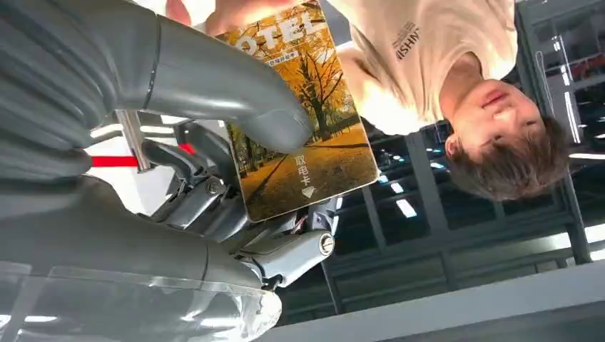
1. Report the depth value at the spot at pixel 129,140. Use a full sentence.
The spot at pixel 129,140 is at a depth of 1.28 m.
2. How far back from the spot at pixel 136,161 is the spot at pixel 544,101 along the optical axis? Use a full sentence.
The offset in depth of the spot at pixel 544,101 relative to the spot at pixel 136,161 is 1.63 m.
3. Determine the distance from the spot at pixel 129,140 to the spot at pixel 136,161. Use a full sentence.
A straight line from the spot at pixel 129,140 to the spot at pixel 136,161 would be 0.09 m long.
